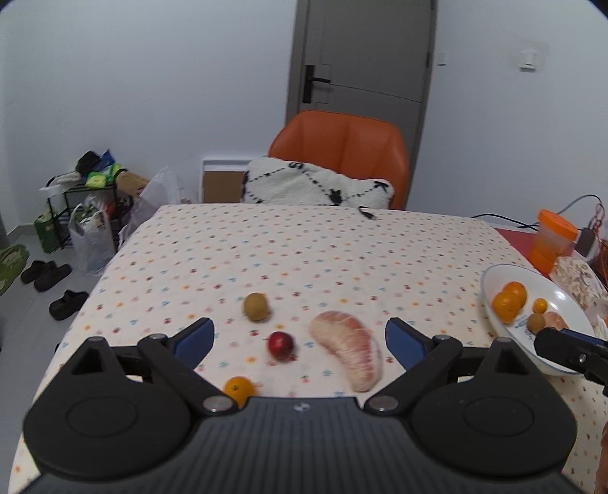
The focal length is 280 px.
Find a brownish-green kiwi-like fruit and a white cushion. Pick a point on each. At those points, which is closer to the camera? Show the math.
Brownish-green kiwi-like fruit: pixel (257, 306), depth ≈ 26.2 cm
White cushion: pixel (315, 186), depth ≈ 83.7 cm
Comparison: 26.2 < 83.7
Closer to the camera: brownish-green kiwi-like fruit
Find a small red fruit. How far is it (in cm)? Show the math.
Position in the image: (281, 344)
Opposite edges: (267, 348), (294, 343)
Size in pixels = √((294 - 267)² + (348 - 343)²) = 27 px
True size ≈ 2.3 cm
Depth = focal length × true size / size in pixels = 280 × 2.3 / 27 = 23.9 cm
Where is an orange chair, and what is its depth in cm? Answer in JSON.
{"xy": [342, 152], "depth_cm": 92.9}
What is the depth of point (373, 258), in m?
0.388
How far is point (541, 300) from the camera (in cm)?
28.4
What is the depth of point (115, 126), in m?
1.337
